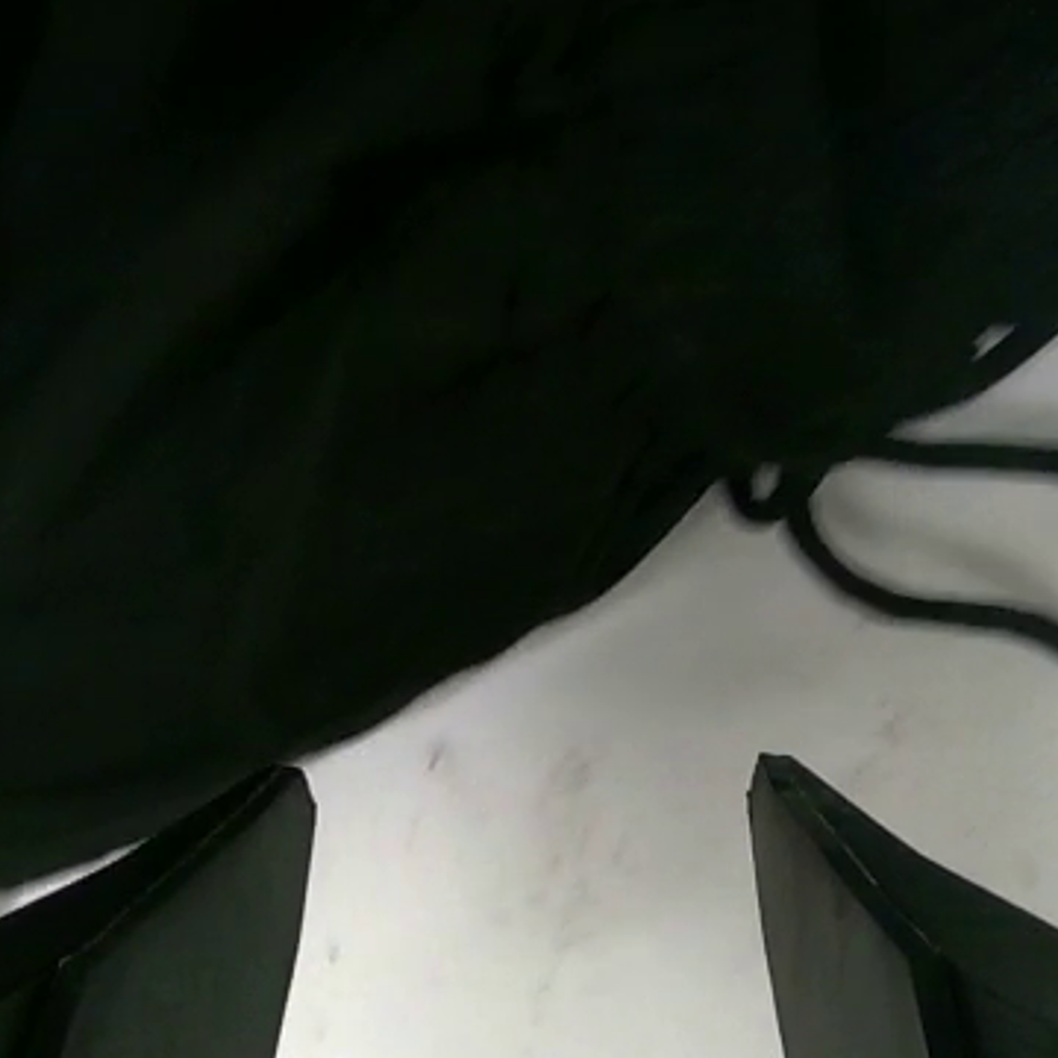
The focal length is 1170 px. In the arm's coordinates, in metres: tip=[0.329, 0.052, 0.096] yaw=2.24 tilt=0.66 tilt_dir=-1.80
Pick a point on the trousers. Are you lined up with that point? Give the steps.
Trousers: at (216, 307)
Going straight down, the gripper lands at: (714, 609)
Offset right in the picture ~ -0.075 m
Offset up in the picture ~ 0.053 m
Picture right, in the arm's axes = (cos(yaw), sin(yaw)) = (cos(2.24), sin(2.24)) = (-0.620, 0.784)
Picture up, in the arm's axes = (-sin(yaw), cos(yaw)) = (-0.784, -0.620)
Move = offset right * picture right + offset up * picture up = -0.075 * (-0.620, 0.784) + 0.053 * (-0.784, -0.620) = (0.005, -0.092) m
Target = tip + move = (0.329, 0.052) + (0.005, -0.092) = (0.334, -0.040) m
Length of the move = sqrt(0.005**2 + (-0.092)**2) = 0.092 m
Lined up (within 0.02 m)? 0.092 >= 0.02, so no
